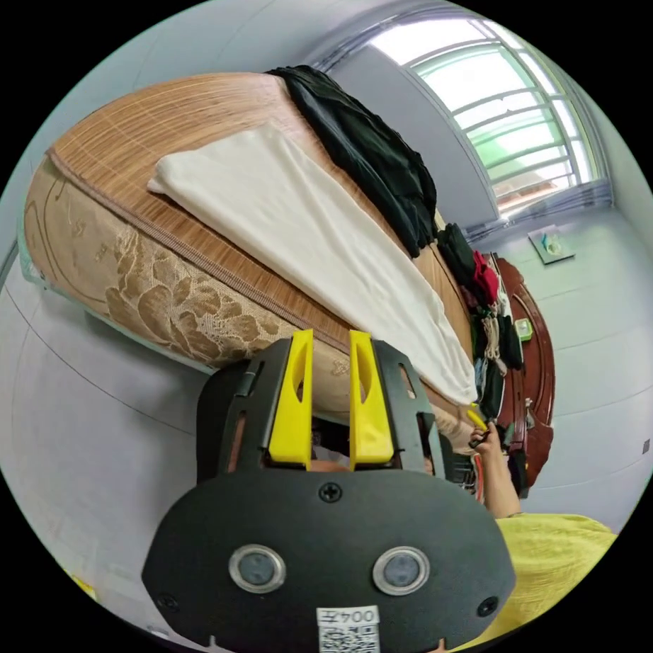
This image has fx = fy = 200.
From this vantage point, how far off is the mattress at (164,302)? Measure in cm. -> 22.5 cm
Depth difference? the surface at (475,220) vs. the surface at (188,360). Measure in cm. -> 174.2 cm
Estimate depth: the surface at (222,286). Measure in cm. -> 25.1 cm
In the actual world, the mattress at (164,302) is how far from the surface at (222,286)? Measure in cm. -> 9.0 cm
